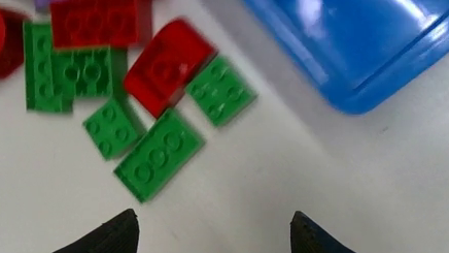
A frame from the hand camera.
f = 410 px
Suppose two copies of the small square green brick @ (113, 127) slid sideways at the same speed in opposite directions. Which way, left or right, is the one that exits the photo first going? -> Left
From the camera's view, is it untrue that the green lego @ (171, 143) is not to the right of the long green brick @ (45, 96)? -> Yes
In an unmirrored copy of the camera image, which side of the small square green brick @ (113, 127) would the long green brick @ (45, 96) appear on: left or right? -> Left
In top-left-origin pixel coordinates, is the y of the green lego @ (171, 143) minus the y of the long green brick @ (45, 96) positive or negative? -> Positive
